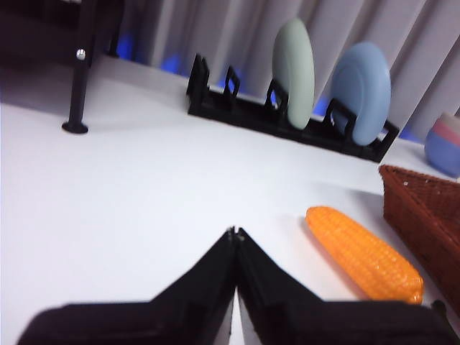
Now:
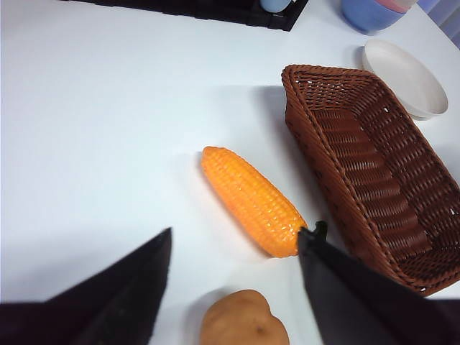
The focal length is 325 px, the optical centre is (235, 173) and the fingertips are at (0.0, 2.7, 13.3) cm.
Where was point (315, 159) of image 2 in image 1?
[422, 242]
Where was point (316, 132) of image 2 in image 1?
[422, 209]
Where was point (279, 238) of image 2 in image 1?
[391, 280]
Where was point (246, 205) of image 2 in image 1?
[353, 249]
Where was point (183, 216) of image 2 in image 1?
[286, 255]
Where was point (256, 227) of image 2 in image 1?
[364, 270]
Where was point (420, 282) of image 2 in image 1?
out of view
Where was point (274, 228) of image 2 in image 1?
[384, 270]
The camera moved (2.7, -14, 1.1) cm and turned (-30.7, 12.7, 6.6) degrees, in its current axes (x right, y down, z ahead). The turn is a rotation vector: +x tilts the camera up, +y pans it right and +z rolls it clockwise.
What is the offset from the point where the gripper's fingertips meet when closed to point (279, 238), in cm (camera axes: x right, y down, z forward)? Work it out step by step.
In image 1: (391, 280)
Lens distortion: small
With the camera's turn undone = (391, 280) rotated by (30.7, -12.7, -6.6) degrees = (307, 86)
Parallax in y = 86 − 238 = -152 px
Pixels from centre = 86 − 173 = -87 px
Depth = (focal length × move down − pixels from centre × move ahead) ÷ parallax = (325 × (-14) − (-87) × 1.1) ÷ (-152) = (-4550 − (-95.7)) ÷ (-152) = -4454.3 ÷ (-152) = 29.3 cm
Right of the camera = (x − centre x) × depth ÷ focal length = (279 − 235) × 29.3 ÷ 325 = 4.0 cm
Down from the camera = (y − centre y) × depth ÷ focal length = (238 − 173) × 29.3 ÷ 325 = 5.9 cm
From the fingertips = (right, down, depth) − fingertips = (4.0, 5.9, 29.3) − (0.0, 2.7, 13.3) = (4.0, 3.2, 16.0) cm
Is that point where the fingertips would close? no
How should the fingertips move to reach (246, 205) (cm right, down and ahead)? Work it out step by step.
In image 1: (353, 249)
Lens distortion: small
With the camera's turn undone = (353, 249) rotated by (30.7, -12.7, -6.6) degrees = (275, 61)
Parallax in y = 61 − 205 = -144 px
Pixels from centre = 61 − 173 = -112 px
Depth = (focal length × move down − pixels from centre × move ahead) ÷ parallax = (325 × (-14) − (-112) × 1.1) ÷ (-144) = (-4550 − (-123.2)) ÷ (-144) = -4426.8 ÷ (-144) = 30.7 cm
Right of the camera = (x − centre x) × depth ÷ focal length = (246 − 235) × 30.7 ÷ 325 = 1.0 cm
Down from the camera = (y − centre y) × depth ÷ focal length = (205 − 173) × 30.7 ÷ 325 = 3.0 cm
From the fingertips = (right, down, depth) − fingertips = (1.0, 3.0, 30.7) − (0.0, 2.7, 13.3) = (1.0, 0.3, 17.4) cm
Is that point where the fingertips would close? no
